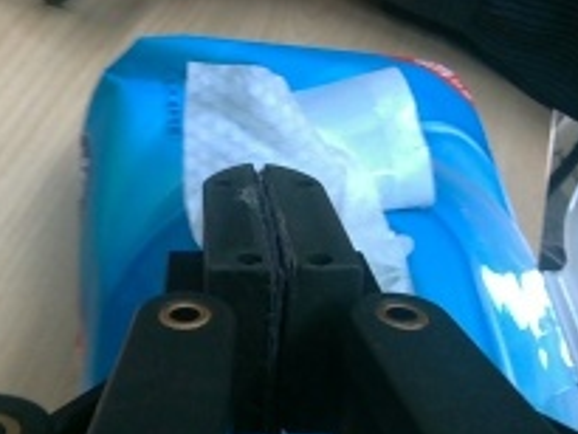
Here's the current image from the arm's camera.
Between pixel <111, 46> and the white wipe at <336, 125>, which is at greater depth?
pixel <111, 46>
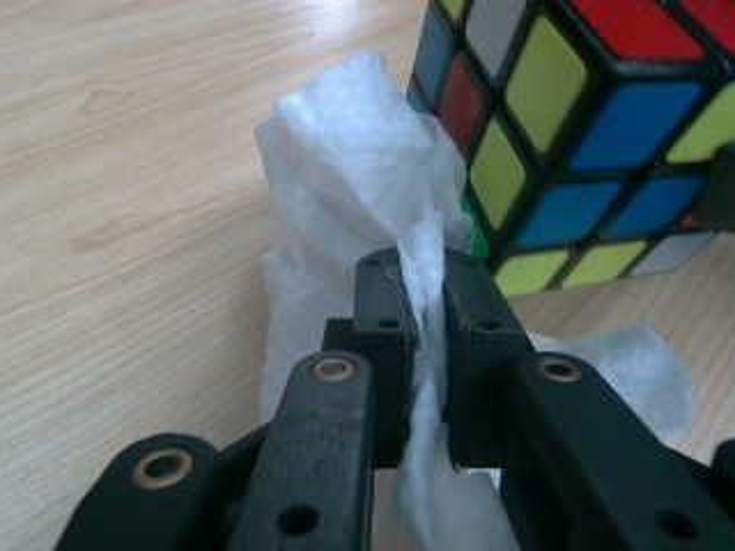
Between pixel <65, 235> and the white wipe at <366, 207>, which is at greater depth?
pixel <65, 235>
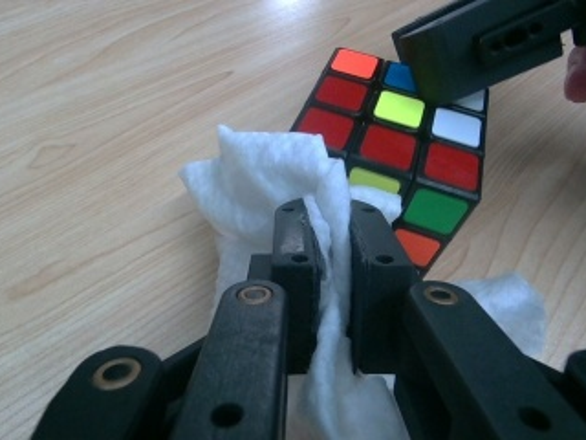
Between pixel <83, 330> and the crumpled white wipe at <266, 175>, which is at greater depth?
pixel <83, 330>
